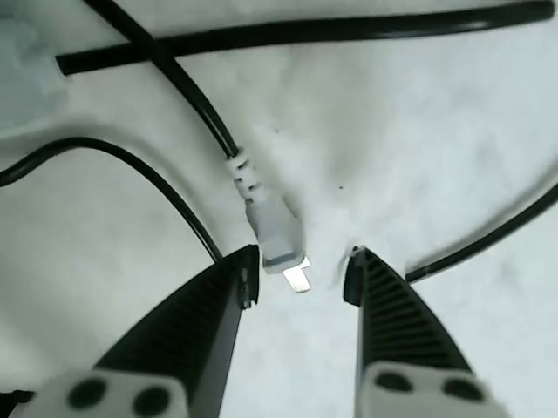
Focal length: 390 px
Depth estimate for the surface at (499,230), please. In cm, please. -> 13.5
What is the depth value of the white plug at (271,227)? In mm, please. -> 125
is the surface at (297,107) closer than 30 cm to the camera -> yes
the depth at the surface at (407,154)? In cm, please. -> 12.5
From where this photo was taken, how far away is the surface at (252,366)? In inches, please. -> 7.5
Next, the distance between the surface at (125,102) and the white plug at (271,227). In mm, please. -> 61
